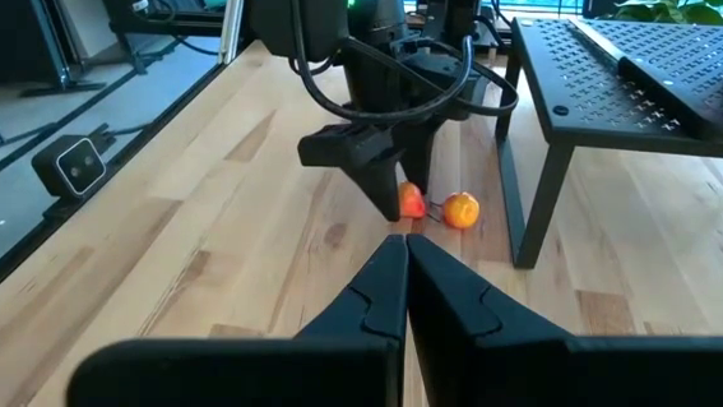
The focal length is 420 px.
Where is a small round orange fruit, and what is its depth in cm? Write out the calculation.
Position in the image: (460, 207)
Edges: (460, 193), (460, 229)
Apparent size = 229 - 193 = 36 px
True size ≈ 3.1 cm
Distance from the camera = focal length * true size / apparent size = 420 * 3.1 / 36 = 36.2 cm
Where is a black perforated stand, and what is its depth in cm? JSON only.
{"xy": [597, 111], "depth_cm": 26.7}
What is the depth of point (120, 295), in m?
0.314
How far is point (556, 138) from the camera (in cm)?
25.6
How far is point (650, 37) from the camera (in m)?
0.369
